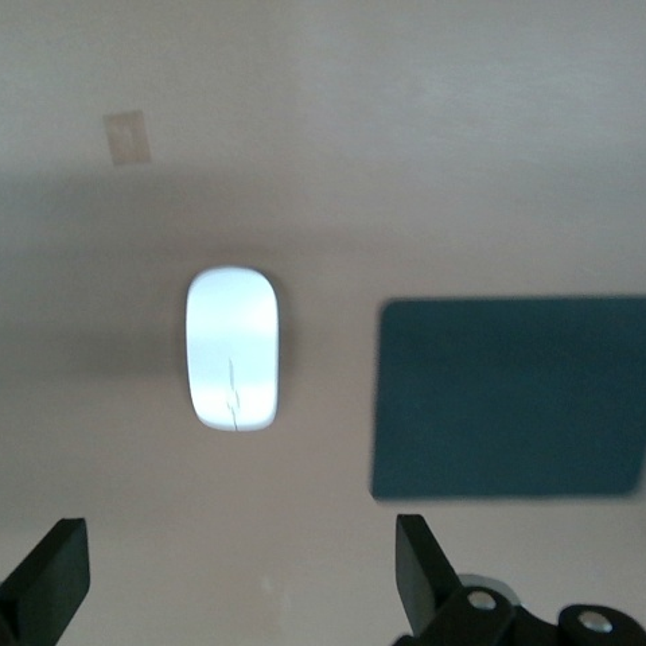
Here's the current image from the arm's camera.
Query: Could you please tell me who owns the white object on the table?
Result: I'm sorry, but I can't tell who owns it from the photo.
Query: how far ahead of the gripper tips is the mouse located at 234,349 along its axis
Result: Approx. 7.1 inches
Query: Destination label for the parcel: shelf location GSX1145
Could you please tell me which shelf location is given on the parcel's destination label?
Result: The shelf location given is GSX1145.
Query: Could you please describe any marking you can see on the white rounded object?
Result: It has a thin, wavy grey line near its lower end.
Query: Could you tell me how far to the left or right the mouse located at 234,349 is from the fingers?
Result: 0.7 inches left
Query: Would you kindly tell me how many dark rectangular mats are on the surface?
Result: Just one.
